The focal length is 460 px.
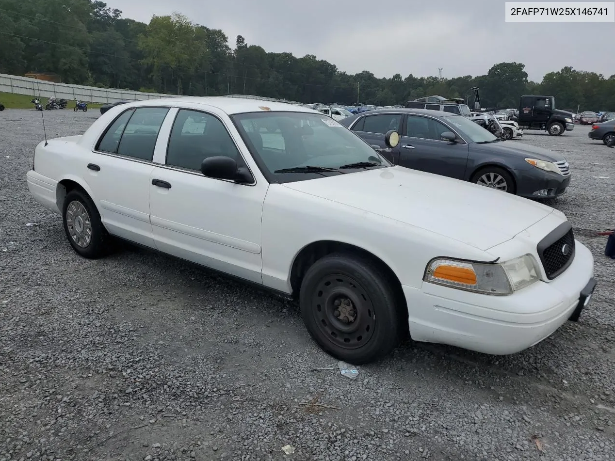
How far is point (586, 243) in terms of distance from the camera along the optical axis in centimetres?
556

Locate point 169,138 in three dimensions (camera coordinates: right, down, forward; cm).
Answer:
(-115, -77, 380)

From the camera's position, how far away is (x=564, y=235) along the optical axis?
302 cm

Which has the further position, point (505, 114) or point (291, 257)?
point (505, 114)

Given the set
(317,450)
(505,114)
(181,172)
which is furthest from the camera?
(505,114)

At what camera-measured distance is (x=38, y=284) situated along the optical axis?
4025 mm

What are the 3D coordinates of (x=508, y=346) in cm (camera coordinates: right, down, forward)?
(108, 62, 245)

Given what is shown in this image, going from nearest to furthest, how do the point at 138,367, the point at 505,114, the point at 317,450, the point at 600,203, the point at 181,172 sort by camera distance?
the point at 317,450 < the point at 138,367 < the point at 181,172 < the point at 600,203 < the point at 505,114

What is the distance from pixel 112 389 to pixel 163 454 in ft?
2.17

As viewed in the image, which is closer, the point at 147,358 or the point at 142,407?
the point at 142,407

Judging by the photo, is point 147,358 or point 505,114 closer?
point 147,358

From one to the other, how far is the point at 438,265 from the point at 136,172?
8.76ft

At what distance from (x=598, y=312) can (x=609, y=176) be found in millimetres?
9216

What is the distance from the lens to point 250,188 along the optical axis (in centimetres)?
318

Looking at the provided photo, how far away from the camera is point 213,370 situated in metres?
2.88

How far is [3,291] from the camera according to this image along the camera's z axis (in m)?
3.86

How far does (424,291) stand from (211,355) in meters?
1.46

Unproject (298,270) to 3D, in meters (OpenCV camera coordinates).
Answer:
(-0.06, 0.27, 3.13)

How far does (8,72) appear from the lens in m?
72.8

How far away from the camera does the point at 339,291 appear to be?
285cm

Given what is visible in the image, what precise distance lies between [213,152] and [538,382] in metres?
2.75

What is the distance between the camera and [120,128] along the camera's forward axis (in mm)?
4295

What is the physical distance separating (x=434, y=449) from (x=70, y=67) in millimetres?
90702
